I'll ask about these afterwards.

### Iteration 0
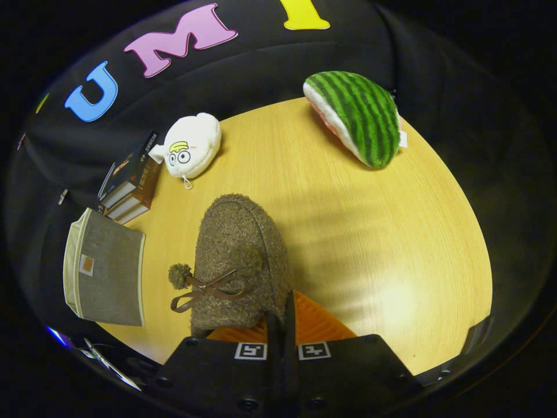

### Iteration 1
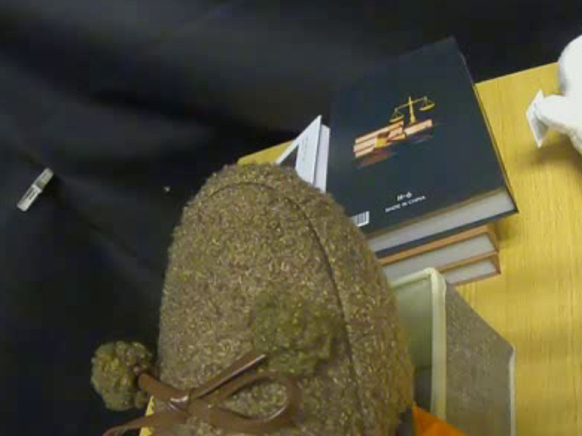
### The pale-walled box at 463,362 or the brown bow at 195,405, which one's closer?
The brown bow.

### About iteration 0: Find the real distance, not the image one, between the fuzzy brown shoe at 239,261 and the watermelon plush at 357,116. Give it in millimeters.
274 mm.

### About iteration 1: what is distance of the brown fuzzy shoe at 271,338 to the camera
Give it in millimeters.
123 mm.

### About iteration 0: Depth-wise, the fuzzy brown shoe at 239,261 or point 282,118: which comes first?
The fuzzy brown shoe at 239,261.

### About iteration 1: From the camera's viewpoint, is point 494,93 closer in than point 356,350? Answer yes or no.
No.

